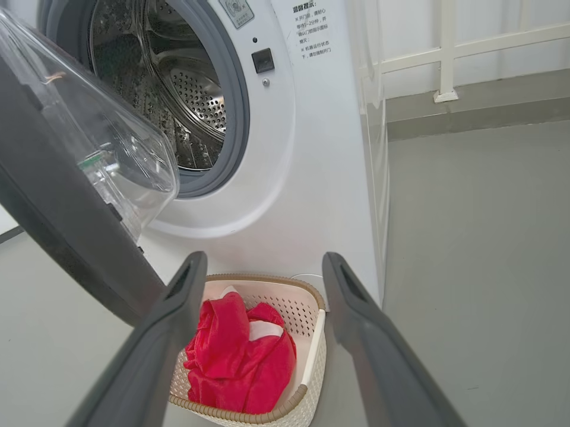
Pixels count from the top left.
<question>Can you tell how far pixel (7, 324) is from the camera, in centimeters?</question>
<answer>Roughly 85.0 centimeters</answer>
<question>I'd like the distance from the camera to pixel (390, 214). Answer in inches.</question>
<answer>Roughly 31.4 inches</answer>
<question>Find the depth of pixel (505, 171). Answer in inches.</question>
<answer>Roughly 32.2 inches</answer>
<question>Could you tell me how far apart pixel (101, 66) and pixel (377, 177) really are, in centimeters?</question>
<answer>Roughly 53.9 centimeters</answer>
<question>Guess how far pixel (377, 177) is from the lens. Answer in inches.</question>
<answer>Roughly 18.3 inches</answer>
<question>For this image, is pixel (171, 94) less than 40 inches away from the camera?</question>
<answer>Yes</answer>
